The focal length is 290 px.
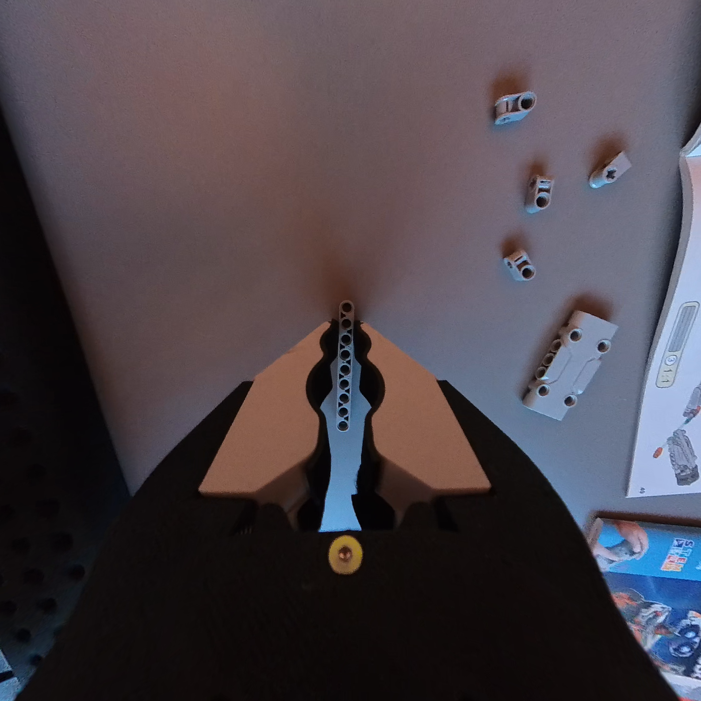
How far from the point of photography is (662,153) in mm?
137

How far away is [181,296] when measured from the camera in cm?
15.4

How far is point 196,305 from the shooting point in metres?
0.155

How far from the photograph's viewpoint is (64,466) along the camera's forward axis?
156 millimetres

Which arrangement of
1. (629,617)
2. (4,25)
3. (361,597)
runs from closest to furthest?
(361,597) < (4,25) < (629,617)

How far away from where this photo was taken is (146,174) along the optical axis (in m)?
0.140

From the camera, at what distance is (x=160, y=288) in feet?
0.502

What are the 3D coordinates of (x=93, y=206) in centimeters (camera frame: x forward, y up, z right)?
(14.4, 7.1, -12.5)

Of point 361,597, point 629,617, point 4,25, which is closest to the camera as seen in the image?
point 361,597

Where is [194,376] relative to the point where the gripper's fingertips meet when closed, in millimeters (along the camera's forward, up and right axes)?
(11, -28, -86)

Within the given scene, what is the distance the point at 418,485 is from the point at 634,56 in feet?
0.661

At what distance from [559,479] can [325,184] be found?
8.39 inches

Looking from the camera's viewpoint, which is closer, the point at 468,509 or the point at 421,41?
the point at 468,509

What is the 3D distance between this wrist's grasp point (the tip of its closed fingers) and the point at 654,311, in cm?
16.1

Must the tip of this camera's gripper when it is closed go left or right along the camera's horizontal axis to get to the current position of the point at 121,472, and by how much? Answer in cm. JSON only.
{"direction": "left", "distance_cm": 13.7}

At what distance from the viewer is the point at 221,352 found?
16.1 cm

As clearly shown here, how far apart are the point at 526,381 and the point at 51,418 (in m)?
0.252

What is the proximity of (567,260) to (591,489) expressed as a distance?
0.139 m

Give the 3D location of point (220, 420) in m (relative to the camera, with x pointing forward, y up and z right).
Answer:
(0.082, -0.019, -0.036)

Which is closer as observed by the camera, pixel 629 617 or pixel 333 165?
pixel 333 165

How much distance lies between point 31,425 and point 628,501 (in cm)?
33.9

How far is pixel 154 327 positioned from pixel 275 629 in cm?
15.8

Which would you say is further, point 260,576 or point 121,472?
point 121,472

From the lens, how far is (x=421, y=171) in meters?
0.139

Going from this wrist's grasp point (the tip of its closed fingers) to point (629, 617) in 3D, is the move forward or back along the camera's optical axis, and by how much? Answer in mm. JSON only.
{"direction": "forward", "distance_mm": 46}

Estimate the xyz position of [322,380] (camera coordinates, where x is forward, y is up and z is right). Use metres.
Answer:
(0.103, -0.011, -0.010)

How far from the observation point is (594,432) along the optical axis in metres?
0.171
